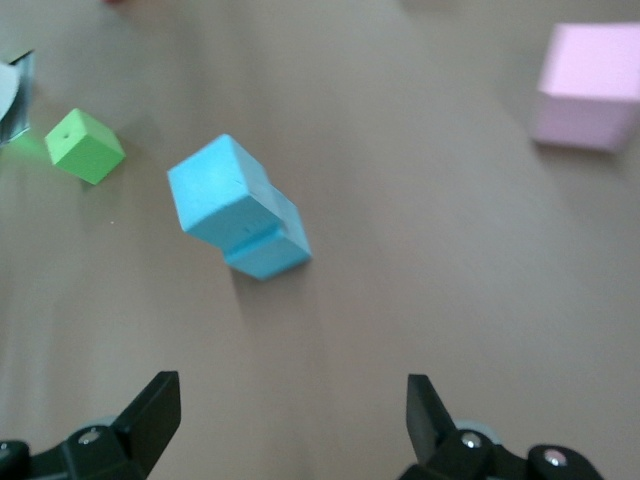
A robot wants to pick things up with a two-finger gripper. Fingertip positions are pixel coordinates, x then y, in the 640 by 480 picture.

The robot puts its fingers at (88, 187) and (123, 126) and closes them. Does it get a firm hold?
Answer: No

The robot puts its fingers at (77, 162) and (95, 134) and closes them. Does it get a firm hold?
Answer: No

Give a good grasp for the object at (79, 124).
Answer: [[69, 177], [104, 120]]

